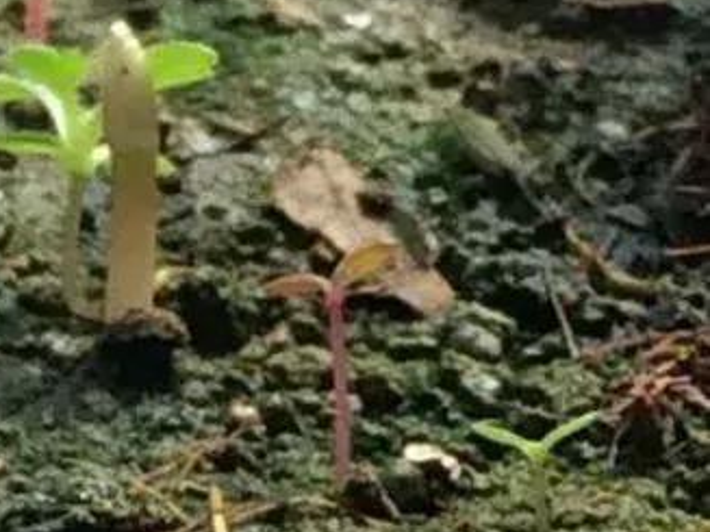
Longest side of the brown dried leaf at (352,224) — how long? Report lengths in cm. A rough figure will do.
around 2cm

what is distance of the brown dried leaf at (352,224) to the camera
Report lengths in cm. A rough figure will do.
around 36cm

